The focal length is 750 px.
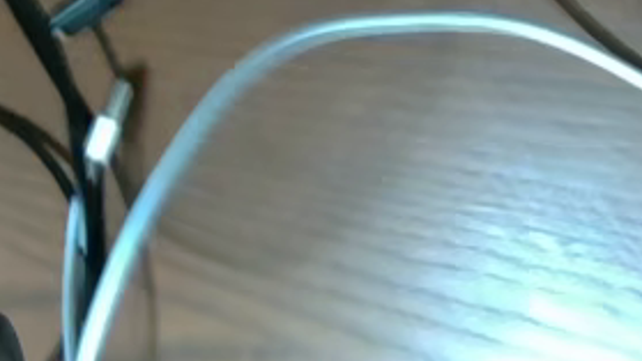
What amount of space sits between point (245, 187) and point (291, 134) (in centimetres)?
2.5

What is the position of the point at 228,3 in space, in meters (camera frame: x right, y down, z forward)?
(-0.027, -0.052, 0.216)

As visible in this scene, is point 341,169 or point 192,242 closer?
point 341,169

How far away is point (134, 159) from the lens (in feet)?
0.829

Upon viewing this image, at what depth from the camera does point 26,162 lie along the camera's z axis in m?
0.282

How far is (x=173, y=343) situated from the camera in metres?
0.263

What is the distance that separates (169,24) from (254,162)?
0.166ft

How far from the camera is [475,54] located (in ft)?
0.591

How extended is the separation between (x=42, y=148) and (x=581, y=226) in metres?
0.191

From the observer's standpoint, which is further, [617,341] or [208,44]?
[208,44]

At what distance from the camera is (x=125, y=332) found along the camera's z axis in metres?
0.275

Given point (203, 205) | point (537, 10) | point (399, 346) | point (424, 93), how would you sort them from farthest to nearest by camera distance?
point (203, 205), point (399, 346), point (424, 93), point (537, 10)

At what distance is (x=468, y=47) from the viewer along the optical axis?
0.181m

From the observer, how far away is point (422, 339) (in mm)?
209

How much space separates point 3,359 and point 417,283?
0.127m

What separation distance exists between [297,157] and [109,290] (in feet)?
0.320

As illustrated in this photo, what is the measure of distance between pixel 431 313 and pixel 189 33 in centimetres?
10.9

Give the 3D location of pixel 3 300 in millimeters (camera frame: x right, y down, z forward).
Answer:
(-125, 47, 310)

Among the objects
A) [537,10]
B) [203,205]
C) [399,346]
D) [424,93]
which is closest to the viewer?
[537,10]

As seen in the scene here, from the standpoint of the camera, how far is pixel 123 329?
0.275 metres

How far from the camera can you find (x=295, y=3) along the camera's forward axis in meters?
0.204

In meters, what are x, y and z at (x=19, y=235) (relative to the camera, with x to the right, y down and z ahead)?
(-0.114, 0.020, 0.295)

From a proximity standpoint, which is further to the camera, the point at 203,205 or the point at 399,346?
the point at 203,205
